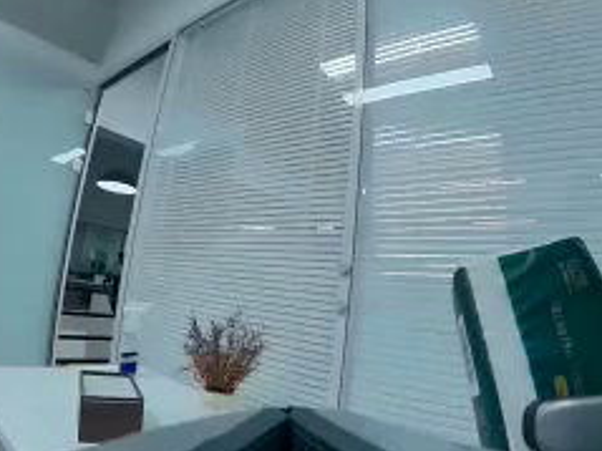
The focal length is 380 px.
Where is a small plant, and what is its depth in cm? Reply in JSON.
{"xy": [222, 343], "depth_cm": 91.9}
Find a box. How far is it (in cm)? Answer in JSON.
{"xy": [109, 406], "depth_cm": 65.9}
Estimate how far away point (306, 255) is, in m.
1.109
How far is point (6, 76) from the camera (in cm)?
198.6
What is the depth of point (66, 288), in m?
2.540
